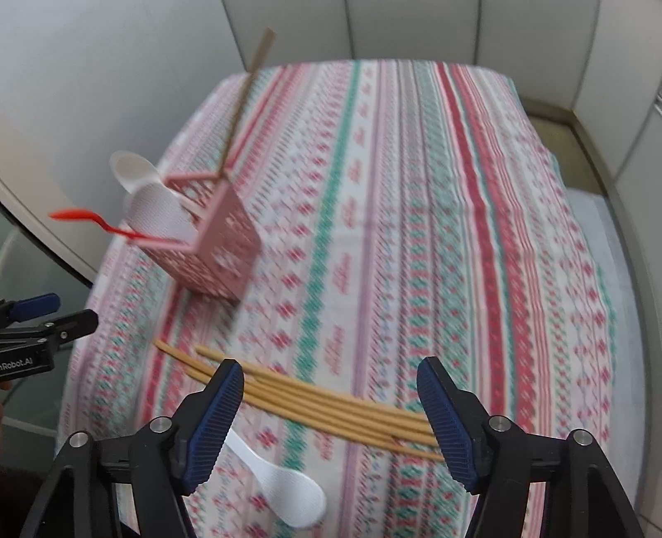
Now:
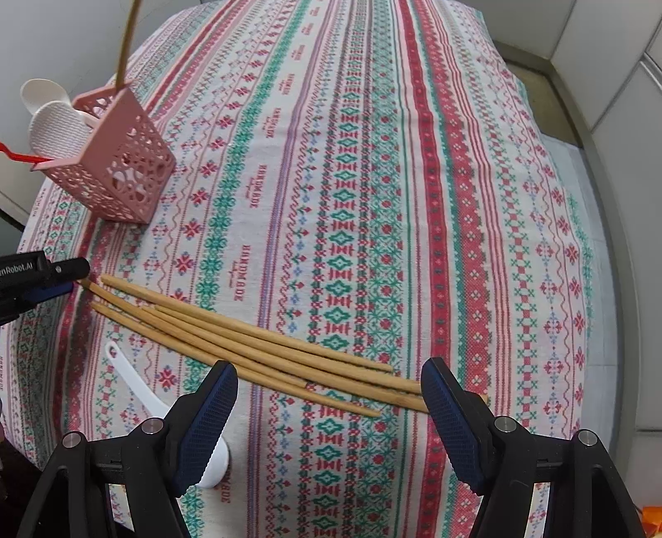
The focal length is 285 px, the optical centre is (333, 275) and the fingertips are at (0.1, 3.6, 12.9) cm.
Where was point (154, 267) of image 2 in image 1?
[251, 341]
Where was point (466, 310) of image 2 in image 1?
[516, 374]
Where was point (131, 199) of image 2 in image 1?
[230, 281]
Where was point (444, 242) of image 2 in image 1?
[499, 320]
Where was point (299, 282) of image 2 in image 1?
[386, 359]
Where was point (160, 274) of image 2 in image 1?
[258, 348]
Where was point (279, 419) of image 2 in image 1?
[370, 468]
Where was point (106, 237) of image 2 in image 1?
[195, 309]
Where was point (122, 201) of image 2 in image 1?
[223, 283]
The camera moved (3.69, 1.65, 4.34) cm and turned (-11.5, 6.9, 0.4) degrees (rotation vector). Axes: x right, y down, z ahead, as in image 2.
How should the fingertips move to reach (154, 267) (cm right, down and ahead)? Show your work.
Match in image 1: (251, 341)
Lens distortion: too large to triangulate
Estimated depth ≈ 18.4 cm
Right of the camera ≈ -13.4 cm
Down from the camera ≈ -0.6 cm
Offset = (right, down, depth) − fingertips = (-13.4, -0.6, 18.4) − (0.1, 3.6, 12.9) = (-13.5, -4.2, 5.5) cm
Is that point where the fingertips would close? no
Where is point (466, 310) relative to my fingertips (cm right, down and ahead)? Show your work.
Match in image 1: (516, 374)
Lens distortion: too large to triangulate
Estimated depth ≈ 17.0 cm
Right of the camera ≈ 8.6 cm
Down from the camera ≈ 2.3 cm
Offset = (right, down, depth) − fingertips = (8.6, 2.3, 17.0) − (0.1, 3.6, 12.9) = (8.5, -1.3, 4.1) cm
Is that point where the fingertips would close? no
